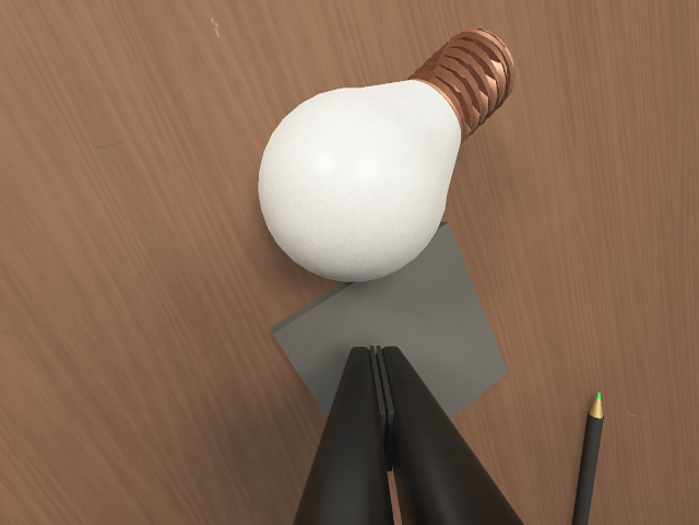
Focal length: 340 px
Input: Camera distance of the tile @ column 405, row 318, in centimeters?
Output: 13.4 cm
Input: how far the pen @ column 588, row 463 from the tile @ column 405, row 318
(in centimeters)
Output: 15.6 cm
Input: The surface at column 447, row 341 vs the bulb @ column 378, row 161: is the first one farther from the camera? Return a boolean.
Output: true
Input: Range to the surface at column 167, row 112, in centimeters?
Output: 10.2 cm
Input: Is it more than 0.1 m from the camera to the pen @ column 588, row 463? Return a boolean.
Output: true
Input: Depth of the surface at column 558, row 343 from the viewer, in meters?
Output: 0.178 m
